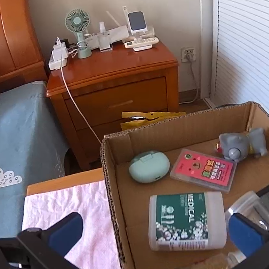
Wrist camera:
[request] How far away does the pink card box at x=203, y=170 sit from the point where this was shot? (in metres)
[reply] 0.338 m
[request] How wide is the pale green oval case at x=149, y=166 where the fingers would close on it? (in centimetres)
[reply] 6.0 cm
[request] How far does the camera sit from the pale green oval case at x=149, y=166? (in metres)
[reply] 0.337 m
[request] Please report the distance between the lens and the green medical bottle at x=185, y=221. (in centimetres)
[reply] 24.7 cm
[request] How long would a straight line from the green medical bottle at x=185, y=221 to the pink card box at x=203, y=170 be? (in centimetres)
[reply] 11.0 cm
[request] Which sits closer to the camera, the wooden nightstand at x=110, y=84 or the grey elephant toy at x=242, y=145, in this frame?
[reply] the grey elephant toy
